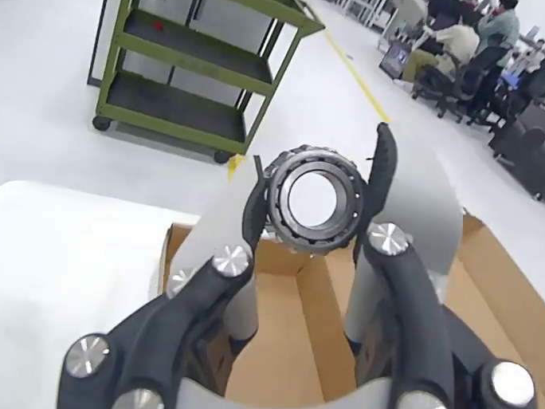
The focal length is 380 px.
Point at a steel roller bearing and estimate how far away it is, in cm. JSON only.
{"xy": [329, 235], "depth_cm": 12.0}
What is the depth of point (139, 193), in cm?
140.8
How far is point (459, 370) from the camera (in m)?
0.07
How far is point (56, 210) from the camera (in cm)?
50.7
